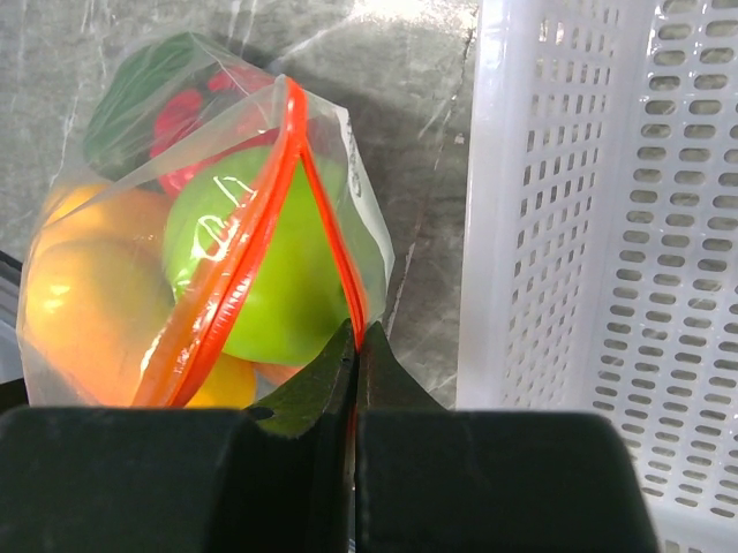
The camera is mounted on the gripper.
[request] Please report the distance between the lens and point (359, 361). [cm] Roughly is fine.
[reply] Roughly 11 cm.
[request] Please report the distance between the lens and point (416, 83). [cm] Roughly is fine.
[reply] Roughly 24 cm.
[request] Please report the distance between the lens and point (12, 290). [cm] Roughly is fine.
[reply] Roughly 51 cm.
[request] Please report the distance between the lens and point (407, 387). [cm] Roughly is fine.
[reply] Roughly 9 cm.
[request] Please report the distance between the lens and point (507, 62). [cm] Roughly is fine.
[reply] Roughly 12 cm.
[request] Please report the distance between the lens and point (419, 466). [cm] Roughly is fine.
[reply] Roughly 3 cm.
